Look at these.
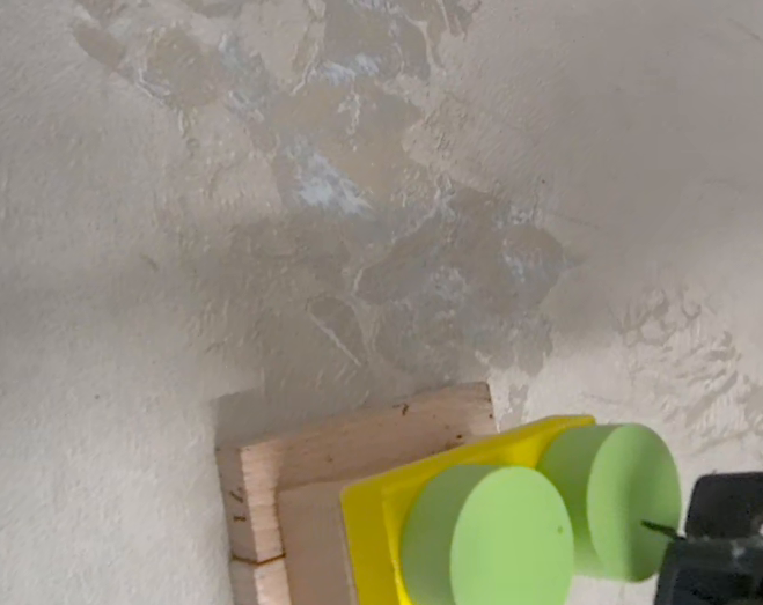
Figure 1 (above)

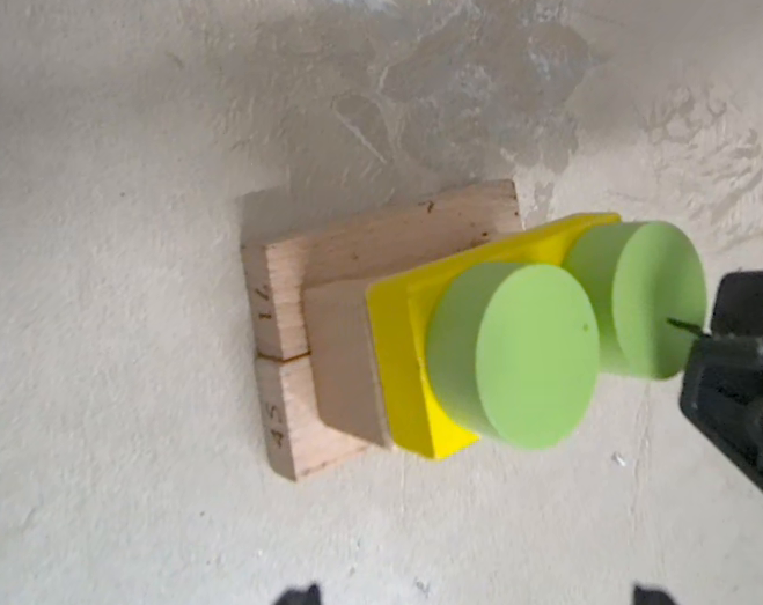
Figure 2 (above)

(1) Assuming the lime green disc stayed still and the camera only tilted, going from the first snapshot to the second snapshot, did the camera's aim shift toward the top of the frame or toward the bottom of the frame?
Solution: Toward the bottom of the frame.
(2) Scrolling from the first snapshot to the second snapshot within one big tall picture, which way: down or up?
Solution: Down.
